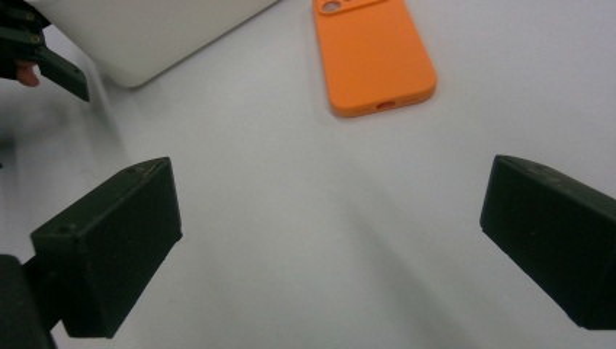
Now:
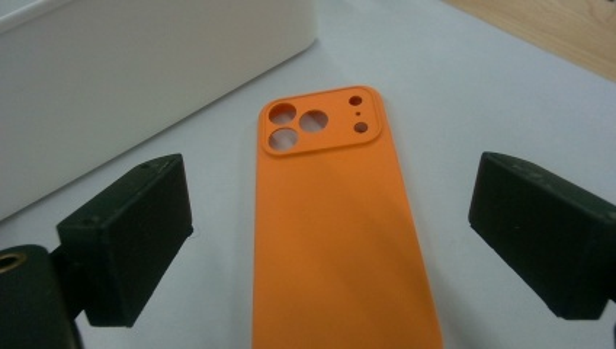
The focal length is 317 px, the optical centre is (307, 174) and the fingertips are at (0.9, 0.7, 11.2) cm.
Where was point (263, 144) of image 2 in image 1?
[319, 9]
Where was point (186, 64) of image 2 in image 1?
out of view
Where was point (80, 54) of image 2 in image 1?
out of view
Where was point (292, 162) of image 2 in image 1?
[341, 17]
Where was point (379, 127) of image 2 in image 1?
out of view
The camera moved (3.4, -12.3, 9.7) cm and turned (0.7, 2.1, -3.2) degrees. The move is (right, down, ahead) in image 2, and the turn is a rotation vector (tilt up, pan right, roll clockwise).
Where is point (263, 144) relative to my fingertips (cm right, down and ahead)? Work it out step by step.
Match in image 1: (319, 9)
Lens distortion: small
Corrected for the turn = (319, 9) rotated by (-0.7, -2.1, 3.2) degrees = (316, 15)
Parallax in y = 15 - 144 = -129 px
Pixels from centre = 15 - 174 = -159 px
Depth = (focal length * move down - pixels from centre * move ahead) / parallax = (317 * (-12.3) - (-159) * 9.7) / (-129) = (-3899.1 - (-1542.3)) / (-129) = -2356.8 / (-129) = 18.3 cm
Right of the camera = (x - centre x) * depth / focal length = (263 - 307) * 18.3 / 317 = -2.5 cm
Down from the camera = (y - centre y) * depth / focal length = (144 - 174) * 18.3 / 317 = -1.7 cm
Offset = (right, down, depth) - fingertips = (-2.5, -1.7, 18.3) - (0.9, 0.7, 11.2) = (-3.4, -2.4, 7.1) cm
Would the fingertips close on that exact spot? no
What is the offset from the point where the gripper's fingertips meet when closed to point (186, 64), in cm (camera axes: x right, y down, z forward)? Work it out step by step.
Match in image 1: out of view, so can't triangulate
Estimated depth ~ 18.6 cm
Right of the camera = (x - centre x) * depth / focal length = (186 - 307) * 18.6 / 317 = -7.1 cm
Down from the camera = (y - centre y) * depth / focal length = (64 - 174) * 18.6 / 317 = -6.5 cm
Offset = (right, down, depth) - fingertips = (-7.1, -6.5, 18.6) - (0.9, 0.7, 11.2) = (-8.0, -7.2, 7.4) cm
Would the fingertips close on that exact spot? no
